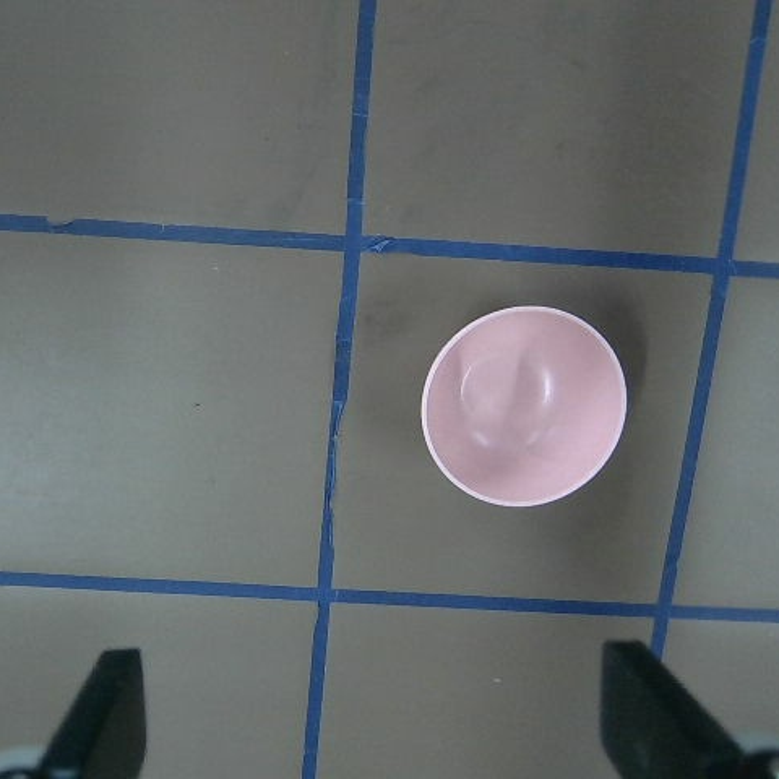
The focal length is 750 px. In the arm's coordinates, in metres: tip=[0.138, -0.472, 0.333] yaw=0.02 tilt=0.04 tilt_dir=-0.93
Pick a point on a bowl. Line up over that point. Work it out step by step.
Bowl: at (523, 409)
Where the gripper would land: (322, 411)
Gap right in the picture ≈ 0.130 m
Gap up in the picture ≈ -0.002 m
Picture right, in the arm's axes = (cos(yaw), sin(yaw)) = (cos(0.02), sin(0.02)) = (1.000, 0.020)
Picture up, in the arm's axes = (-sin(yaw), cos(yaw)) = (-0.020, 1.000)
Move = gap right · picture right + gap up · picture up = 0.130 · (1.000, 0.020) + (-0.002) · (-0.020, 1.000) = (0.130, 0.001) m
Goal = tip + move = (0.138, -0.472) + (0.130, 0.001) = (0.268, -0.471) m
Length of the move = √(0.130² + 0.001²) = 0.130 m
Lined up already (within 0.02 m)? 0.130 ≥ 0.02, so no
